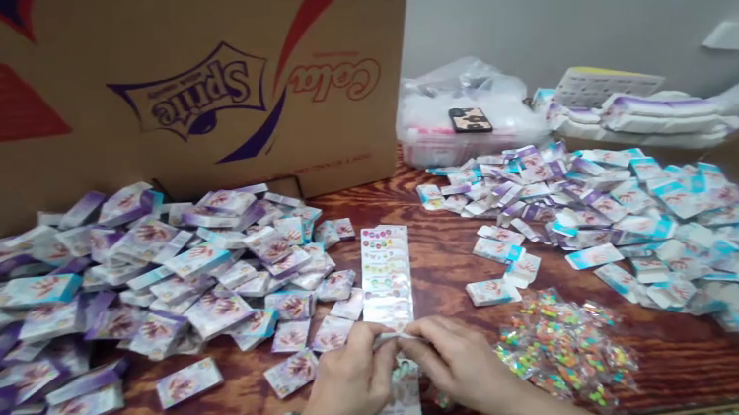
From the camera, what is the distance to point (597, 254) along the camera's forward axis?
1.692 feet

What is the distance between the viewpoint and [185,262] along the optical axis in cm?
39.1

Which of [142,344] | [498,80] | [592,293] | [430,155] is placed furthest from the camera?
[498,80]

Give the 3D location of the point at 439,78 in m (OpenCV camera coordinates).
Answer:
(0.193, -0.461, 0.834)

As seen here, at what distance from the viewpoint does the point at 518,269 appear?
0.495 meters

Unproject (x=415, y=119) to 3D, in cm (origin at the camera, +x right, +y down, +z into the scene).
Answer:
(10.6, -26.1, 69.6)

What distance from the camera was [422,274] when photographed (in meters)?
0.503

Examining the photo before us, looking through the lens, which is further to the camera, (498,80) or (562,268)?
(498,80)

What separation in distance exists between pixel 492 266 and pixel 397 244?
0.174 metres

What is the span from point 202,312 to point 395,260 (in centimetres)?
27.4

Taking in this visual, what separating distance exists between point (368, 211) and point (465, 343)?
0.406 metres

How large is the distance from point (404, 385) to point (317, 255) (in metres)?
0.248

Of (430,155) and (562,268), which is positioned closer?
(562,268)

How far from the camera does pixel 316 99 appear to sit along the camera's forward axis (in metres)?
0.485

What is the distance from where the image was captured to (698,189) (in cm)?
49.6

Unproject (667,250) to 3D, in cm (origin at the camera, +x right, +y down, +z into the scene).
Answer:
(50.9, 9.8, 47.4)

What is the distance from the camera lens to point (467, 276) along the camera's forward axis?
1.637 feet

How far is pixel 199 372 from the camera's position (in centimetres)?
38.1

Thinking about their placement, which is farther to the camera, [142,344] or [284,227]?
[284,227]

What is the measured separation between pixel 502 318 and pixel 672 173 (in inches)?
20.28

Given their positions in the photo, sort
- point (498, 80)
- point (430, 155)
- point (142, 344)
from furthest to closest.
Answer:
point (498, 80) → point (430, 155) → point (142, 344)

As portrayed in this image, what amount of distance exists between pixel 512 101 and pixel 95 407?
3.216 feet

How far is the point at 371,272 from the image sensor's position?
1.565ft
